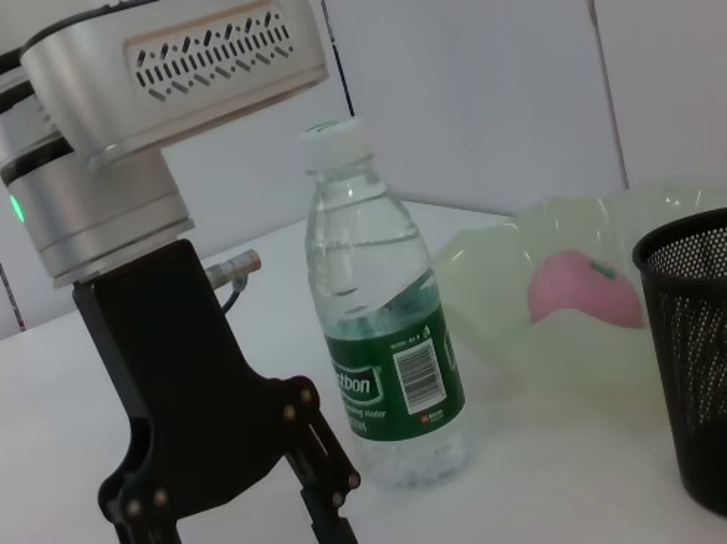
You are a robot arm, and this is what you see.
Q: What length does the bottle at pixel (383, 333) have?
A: At its longest, the bottle at pixel (383, 333) measures roughly 17.9 cm.
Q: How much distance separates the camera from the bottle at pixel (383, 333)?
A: From the viewpoint of this photo, the bottle at pixel (383, 333) is 41.4 cm away.
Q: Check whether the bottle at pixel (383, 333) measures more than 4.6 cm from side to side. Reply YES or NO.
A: YES.
